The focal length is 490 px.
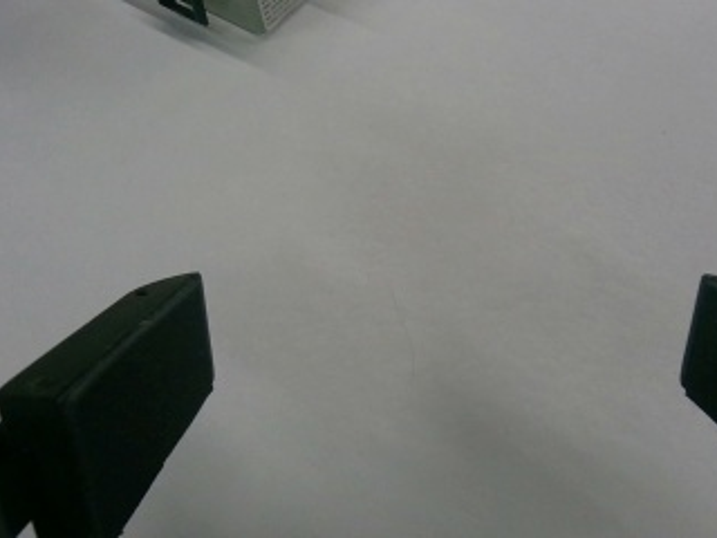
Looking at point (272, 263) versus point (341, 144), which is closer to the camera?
point (272, 263)

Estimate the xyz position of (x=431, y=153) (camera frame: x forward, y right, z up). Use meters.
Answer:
(0.189, 0.029, 0.045)

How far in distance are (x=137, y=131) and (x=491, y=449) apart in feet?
0.596

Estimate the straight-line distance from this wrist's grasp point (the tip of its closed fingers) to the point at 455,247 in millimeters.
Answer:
63

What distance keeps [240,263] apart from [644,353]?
0.138 metres

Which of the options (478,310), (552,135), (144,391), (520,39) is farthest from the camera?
(520,39)

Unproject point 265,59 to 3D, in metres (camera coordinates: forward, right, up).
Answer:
(0.219, -0.041, 0.093)

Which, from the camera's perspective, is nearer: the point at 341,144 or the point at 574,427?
the point at 574,427

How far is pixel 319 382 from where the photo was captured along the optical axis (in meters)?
0.155

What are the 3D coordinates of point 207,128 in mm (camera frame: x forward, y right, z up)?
(204, -61, 57)

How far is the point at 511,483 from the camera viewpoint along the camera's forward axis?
13.7 centimetres

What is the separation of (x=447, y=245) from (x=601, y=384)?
6.8 centimetres

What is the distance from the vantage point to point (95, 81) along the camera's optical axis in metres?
0.221

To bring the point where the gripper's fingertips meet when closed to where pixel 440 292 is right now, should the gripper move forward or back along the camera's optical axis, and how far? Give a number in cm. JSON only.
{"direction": "forward", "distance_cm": 5.3}

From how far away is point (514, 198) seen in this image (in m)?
0.178

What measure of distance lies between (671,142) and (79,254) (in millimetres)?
228

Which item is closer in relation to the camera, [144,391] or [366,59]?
[144,391]

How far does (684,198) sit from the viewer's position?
0.171 m

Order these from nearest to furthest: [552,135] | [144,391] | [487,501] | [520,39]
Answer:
[144,391], [487,501], [552,135], [520,39]

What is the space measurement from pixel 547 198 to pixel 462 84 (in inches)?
2.54

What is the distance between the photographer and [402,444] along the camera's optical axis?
5.69 inches

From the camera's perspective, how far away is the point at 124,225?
7.36 inches

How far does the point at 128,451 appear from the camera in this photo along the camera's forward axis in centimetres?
6.9

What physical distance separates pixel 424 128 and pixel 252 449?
133 millimetres

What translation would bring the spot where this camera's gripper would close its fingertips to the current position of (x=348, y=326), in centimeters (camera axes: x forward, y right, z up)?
(5.1, -2.1, -1.2)

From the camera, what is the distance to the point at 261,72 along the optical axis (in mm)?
216

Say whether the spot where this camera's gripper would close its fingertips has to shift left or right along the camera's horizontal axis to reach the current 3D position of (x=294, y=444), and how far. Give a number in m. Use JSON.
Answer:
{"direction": "left", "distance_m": 0.037}
